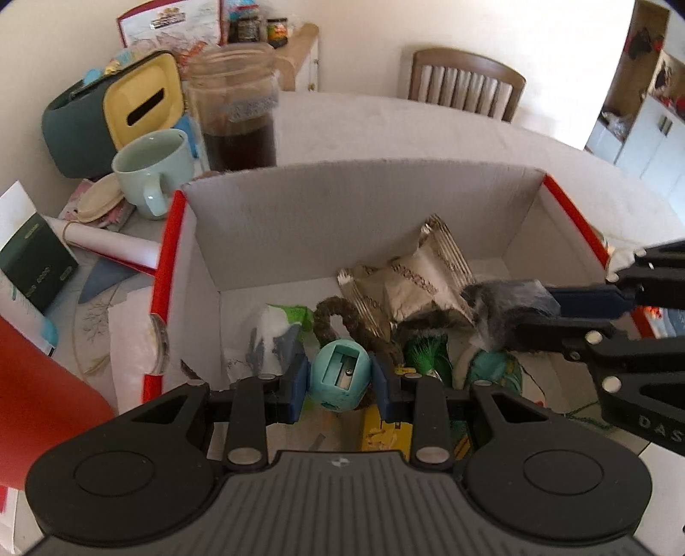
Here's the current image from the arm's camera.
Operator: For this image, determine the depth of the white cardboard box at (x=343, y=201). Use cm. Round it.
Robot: ~21 cm
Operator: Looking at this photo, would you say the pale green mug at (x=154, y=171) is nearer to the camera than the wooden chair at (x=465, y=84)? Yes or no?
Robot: yes
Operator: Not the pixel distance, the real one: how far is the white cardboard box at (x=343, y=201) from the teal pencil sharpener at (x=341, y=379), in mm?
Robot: ~120 mm
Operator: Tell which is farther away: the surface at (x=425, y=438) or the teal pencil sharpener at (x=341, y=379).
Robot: the teal pencil sharpener at (x=341, y=379)
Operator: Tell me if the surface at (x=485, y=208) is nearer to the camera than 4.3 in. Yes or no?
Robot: no
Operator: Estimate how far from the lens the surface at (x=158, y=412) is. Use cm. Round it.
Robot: ~7 cm
